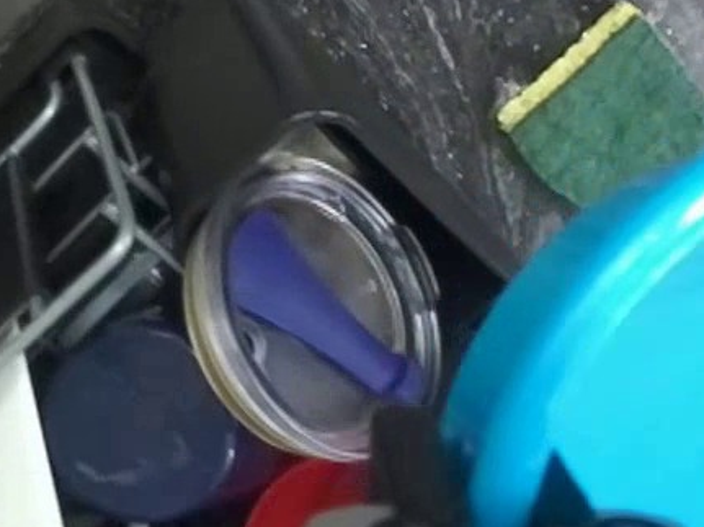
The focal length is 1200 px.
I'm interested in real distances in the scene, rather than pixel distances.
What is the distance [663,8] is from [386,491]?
0.422 meters

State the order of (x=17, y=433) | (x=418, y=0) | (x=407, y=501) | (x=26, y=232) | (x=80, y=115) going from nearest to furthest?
1. (x=407, y=501)
2. (x=17, y=433)
3. (x=26, y=232)
4. (x=80, y=115)
5. (x=418, y=0)

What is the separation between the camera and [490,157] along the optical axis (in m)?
0.534

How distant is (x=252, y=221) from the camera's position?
0.331m

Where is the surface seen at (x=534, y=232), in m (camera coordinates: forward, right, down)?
(0.563, 0.083, -0.014)

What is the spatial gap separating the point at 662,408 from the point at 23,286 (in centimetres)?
19.9

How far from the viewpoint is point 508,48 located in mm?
509

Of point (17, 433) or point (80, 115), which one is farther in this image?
point (80, 115)

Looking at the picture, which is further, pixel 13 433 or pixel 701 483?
pixel 13 433

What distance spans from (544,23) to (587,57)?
0.077 feet

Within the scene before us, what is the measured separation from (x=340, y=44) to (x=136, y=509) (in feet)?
0.718

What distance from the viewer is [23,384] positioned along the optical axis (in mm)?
316

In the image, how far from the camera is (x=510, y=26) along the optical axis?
0.505m

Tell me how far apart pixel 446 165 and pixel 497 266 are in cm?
17.1

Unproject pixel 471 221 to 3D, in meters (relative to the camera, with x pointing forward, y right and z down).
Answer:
(0.362, 0.035, -0.012)

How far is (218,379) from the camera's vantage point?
0.311 metres

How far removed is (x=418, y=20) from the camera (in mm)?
488

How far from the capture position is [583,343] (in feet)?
0.471

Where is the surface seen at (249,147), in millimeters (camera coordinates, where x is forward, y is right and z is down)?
(322, -28, -31)

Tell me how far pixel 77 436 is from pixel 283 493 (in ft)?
0.258

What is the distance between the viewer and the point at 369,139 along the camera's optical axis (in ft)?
1.116

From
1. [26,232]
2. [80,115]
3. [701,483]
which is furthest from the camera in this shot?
[80,115]
